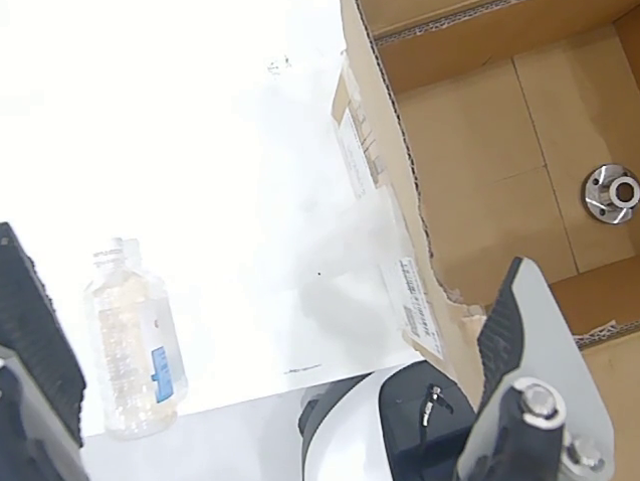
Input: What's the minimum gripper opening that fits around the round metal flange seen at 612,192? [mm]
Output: around 52 millimetres
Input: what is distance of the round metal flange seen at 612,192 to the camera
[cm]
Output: around 43.6 centimetres
